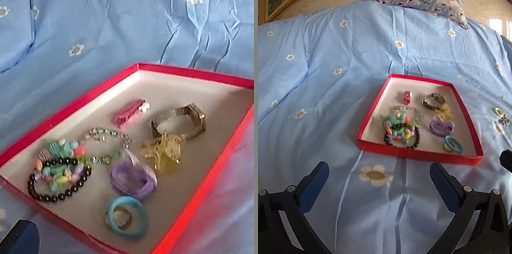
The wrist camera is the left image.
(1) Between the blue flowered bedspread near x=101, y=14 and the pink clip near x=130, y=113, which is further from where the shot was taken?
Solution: blue flowered bedspread
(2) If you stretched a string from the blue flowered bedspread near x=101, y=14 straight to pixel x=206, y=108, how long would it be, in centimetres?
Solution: 46.6
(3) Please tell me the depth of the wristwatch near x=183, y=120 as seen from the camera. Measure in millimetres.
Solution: 328
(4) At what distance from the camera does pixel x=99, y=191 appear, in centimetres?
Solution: 25.1
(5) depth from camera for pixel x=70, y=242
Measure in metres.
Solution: 0.204
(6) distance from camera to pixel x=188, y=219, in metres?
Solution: 0.193
